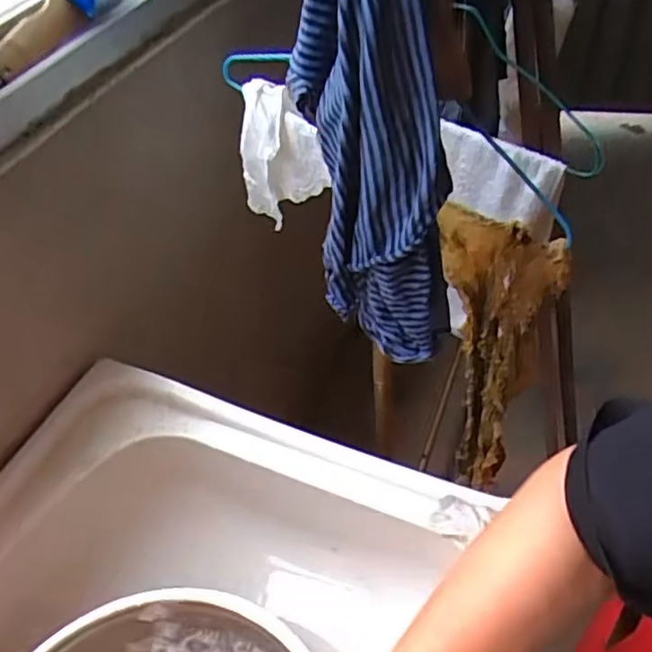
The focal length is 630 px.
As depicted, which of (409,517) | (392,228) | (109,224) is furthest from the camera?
(109,224)

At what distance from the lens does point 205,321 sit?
1.206m

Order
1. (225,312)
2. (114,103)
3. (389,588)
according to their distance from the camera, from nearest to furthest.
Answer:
1. (389,588)
2. (114,103)
3. (225,312)

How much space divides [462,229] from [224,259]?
0.525m

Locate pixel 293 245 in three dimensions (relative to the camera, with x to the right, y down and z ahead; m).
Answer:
(-0.053, -0.133, 1.040)

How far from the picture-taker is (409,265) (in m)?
0.514

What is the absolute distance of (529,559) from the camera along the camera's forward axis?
14.69 inches

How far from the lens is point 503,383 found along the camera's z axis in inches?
31.00

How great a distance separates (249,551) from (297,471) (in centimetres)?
19.3

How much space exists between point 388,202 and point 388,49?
0.107 meters

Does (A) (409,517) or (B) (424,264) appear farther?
(A) (409,517)

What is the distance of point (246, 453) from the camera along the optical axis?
0.721 metres

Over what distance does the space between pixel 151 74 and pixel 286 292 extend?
0.454 metres

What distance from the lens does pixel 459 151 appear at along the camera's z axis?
0.760 metres

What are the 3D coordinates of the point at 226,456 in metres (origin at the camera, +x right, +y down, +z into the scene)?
(-0.114, 0.150, 0.730)

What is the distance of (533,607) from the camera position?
36.3 cm

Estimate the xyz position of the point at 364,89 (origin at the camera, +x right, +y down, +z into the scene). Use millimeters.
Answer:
(26, -161, 426)

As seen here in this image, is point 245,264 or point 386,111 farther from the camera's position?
point 245,264

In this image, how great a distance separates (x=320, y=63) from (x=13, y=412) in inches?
21.60

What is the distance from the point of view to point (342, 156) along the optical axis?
0.466 m

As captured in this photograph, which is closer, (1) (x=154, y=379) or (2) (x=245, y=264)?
(1) (x=154, y=379)

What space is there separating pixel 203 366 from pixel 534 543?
98.2 centimetres

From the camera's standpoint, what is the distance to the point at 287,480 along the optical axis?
0.706 meters
